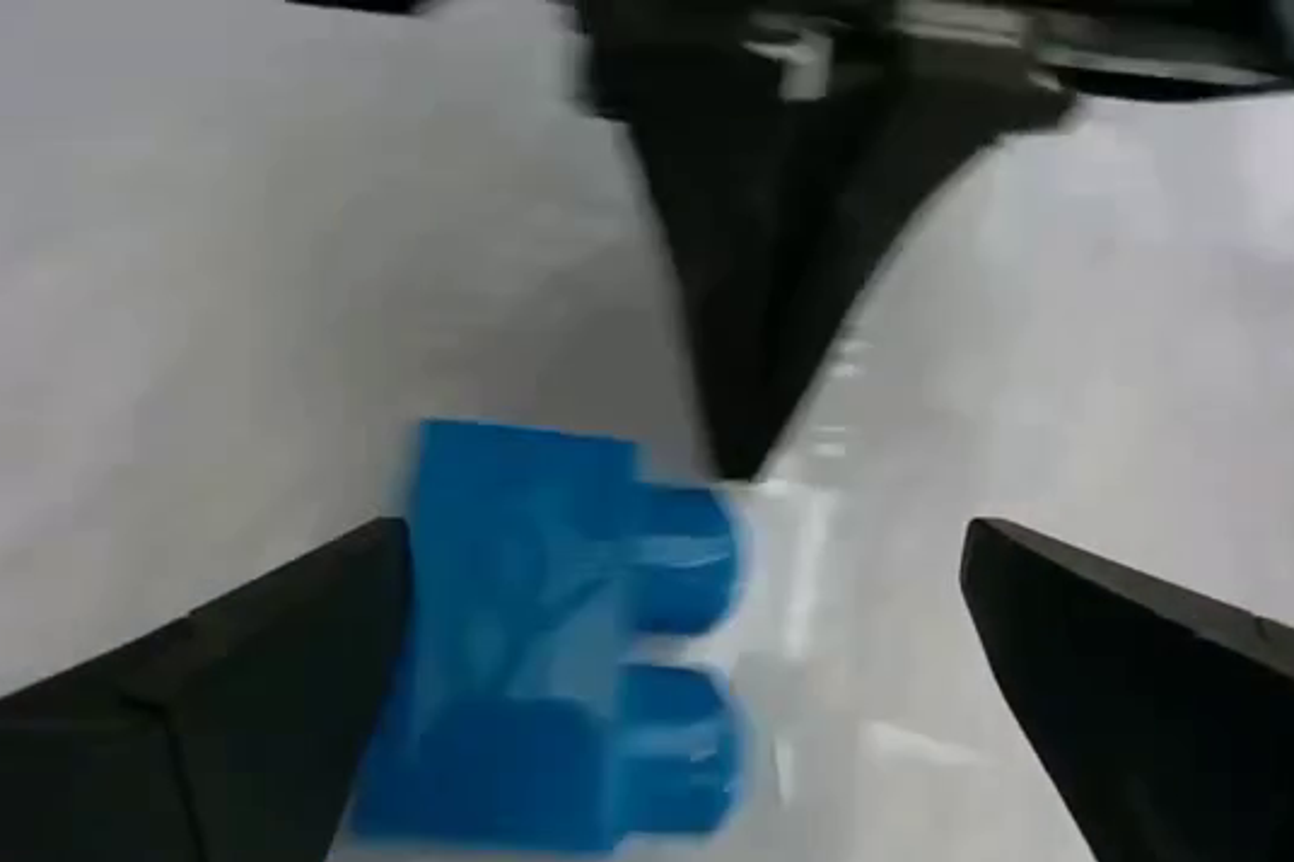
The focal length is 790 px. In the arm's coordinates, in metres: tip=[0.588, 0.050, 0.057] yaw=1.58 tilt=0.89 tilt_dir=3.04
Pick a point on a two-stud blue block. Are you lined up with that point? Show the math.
Two-stud blue block: at (556, 747)
Where the gripper would land, going straight down: (657, 615)
Offset right in the picture ≈ -0.016 m
Offset up in the picture ≈ -0.021 m
Picture right, in the arm's axes = (cos(yaw), sin(yaw)) = (cos(1.58), sin(1.58)) = (-0.009, 1.000)
Picture up, in the arm's axes = (-sin(yaw), cos(yaw)) = (-1.000, -0.009)
Move = offset right × picture right + offset up × picture up = -0.016 × (-0.009, 1.000) + (-0.021) × (-1.000, -0.009) = (0.021, -0.016) m
New position = tip + move = (0.588, 0.050) + (0.021, -0.016) = (0.609, 0.034) m
Distance to move = √(0.021² + (-0.016)²) = 0.026 m
Lined up (within 0.02 m)? 0.026 ≥ 0.02, so no
